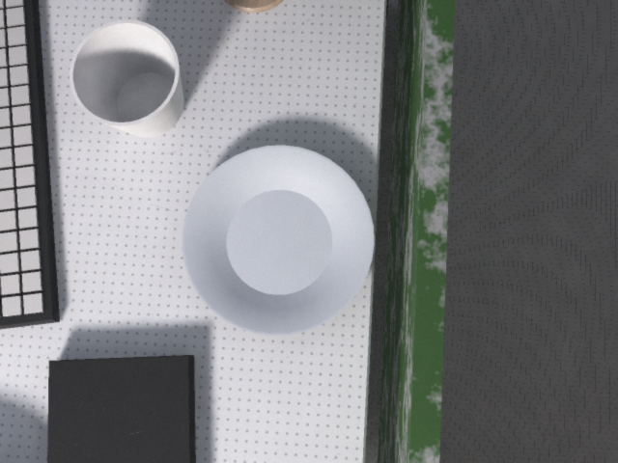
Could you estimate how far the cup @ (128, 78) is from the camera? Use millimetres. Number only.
760
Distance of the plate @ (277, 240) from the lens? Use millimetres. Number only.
729
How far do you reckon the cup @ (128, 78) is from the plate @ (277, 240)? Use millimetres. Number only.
204
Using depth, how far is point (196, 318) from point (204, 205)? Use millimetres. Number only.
99
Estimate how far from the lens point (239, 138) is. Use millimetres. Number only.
750
